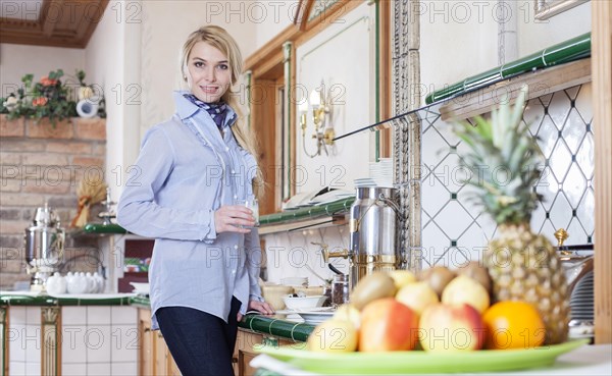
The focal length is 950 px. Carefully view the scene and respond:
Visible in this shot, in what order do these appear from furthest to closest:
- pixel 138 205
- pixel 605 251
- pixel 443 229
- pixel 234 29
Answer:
pixel 234 29 > pixel 443 229 > pixel 138 205 > pixel 605 251

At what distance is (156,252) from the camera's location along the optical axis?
95.9 inches

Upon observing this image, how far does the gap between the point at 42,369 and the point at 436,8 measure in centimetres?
257

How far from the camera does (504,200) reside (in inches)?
45.7

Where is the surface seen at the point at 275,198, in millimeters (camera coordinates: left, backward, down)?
(163, -5172, 55)

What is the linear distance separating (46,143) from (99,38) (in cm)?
95

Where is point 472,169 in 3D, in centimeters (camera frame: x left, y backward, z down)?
(-21, -119, -2)

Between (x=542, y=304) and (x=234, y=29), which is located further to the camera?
(x=234, y=29)

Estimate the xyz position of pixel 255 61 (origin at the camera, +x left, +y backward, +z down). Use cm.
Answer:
(28, -530, -70)

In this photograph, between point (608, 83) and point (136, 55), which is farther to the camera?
point (136, 55)

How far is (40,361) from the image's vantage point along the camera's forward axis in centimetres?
441

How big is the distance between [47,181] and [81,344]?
2054 mm

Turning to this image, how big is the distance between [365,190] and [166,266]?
0.83 m

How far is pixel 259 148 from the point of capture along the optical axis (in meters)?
5.30

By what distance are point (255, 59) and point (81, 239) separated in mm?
1882

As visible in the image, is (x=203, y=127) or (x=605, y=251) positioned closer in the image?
(x=605, y=251)

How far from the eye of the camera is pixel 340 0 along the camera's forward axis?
3963mm

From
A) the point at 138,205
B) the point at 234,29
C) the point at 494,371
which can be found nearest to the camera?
the point at 494,371

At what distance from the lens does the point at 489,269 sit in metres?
1.21

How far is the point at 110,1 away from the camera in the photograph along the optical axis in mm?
6121

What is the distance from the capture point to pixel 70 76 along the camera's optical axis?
7.00 metres

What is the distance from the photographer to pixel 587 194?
2.18 m

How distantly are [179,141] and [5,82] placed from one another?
5131 mm
